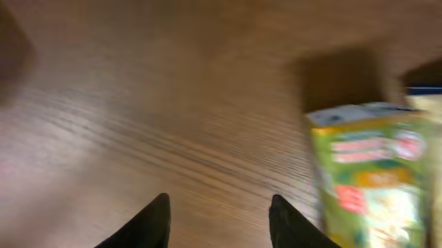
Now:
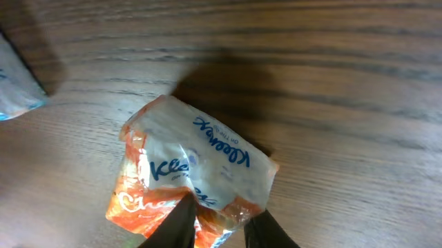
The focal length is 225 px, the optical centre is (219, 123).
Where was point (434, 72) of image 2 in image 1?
[106, 125]
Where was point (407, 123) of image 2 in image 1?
[105, 139]
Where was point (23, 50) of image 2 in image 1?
out of view
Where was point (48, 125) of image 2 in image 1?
out of view
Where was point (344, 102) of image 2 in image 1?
[90, 130]
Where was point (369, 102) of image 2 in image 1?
[96, 131]
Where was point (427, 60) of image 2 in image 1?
[104, 122]
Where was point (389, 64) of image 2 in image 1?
[97, 121]
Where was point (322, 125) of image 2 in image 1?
[87, 137]
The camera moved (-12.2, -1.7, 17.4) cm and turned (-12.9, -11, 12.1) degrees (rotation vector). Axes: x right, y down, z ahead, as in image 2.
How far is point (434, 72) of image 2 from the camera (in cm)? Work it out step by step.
Same point in image 1: (106, 125)
Lens distortion: small
With the camera's turn undone = (106, 125) rotated by (12.9, 11, -12.1) degrees = (152, 94)
Parallax in x = 152 - 434 = -282 px
Pixels from centre = 152 - 219 = -67 px
Depth = (focal length · move right - pixels from centre · move ahead) / parallax = (225 · (-12.2) - (-67) · 17.4) / (-282) = (-2745 - (-1165.8)) / (-282) = -1579.2 / (-282) = 5.6 cm
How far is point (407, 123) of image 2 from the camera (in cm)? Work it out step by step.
Same point in image 1: (105, 139)
Lens distortion: small
With the camera's turn undone = (105, 139) rotated by (12.9, 11, -12.1) degrees = (155, 107)
Parallax in x = 155 - 407 = -252 px
Pixels from centre = 155 - 219 = -64 px
Depth = (focal length · move right - pixels from centre · move ahead) / parallax = (225 · (-12.2) - (-64) · 17.4) / (-252) = (-2745 - (-1113.6)) / (-252) = -1631.4 / (-252) = 6.5 cm
